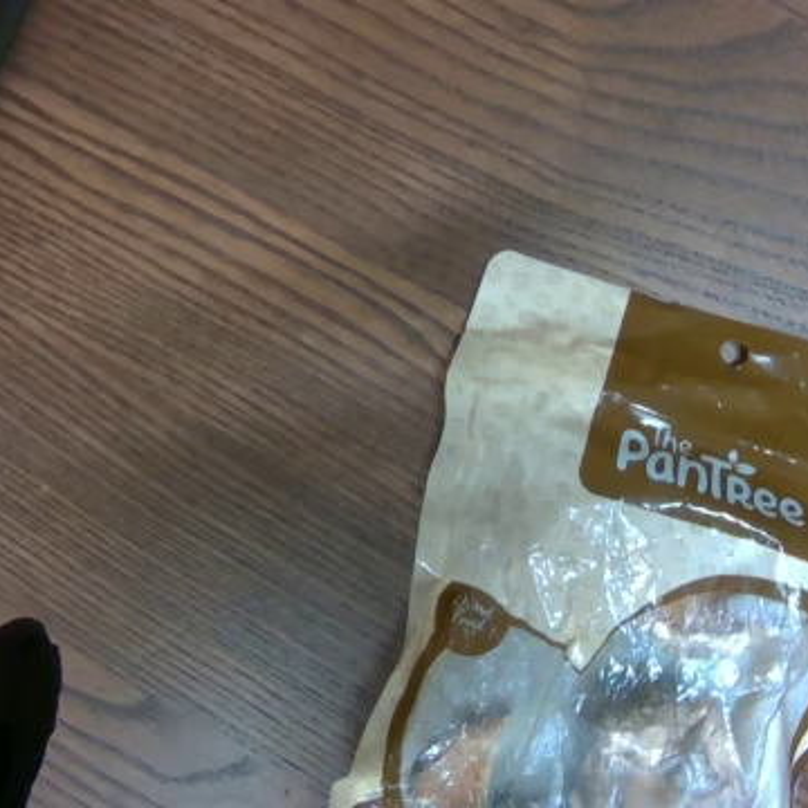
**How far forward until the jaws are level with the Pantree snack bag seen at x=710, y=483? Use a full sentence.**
The remaining forward travel before the fingers are even with the Pantree snack bag seen at x=710, y=483 is 98 mm.

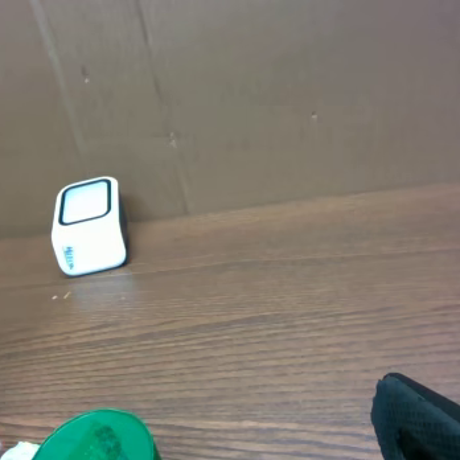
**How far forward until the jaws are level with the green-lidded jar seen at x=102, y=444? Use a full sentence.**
The remaining forward travel before the fingers are even with the green-lidded jar seen at x=102, y=444 is 70 mm.

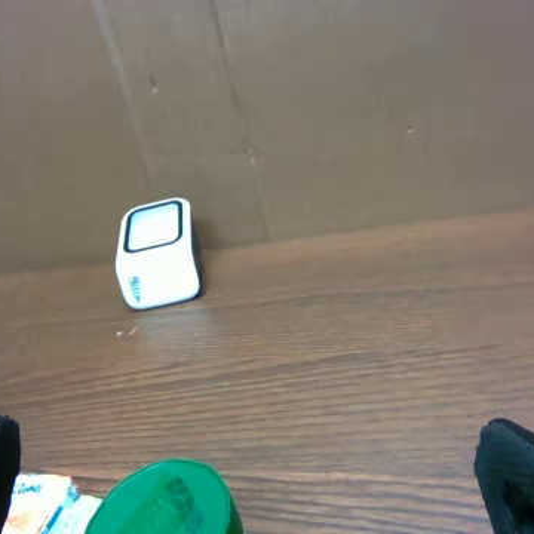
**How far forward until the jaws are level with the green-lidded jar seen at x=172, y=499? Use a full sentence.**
The remaining forward travel before the fingers are even with the green-lidded jar seen at x=172, y=499 is 70 mm.

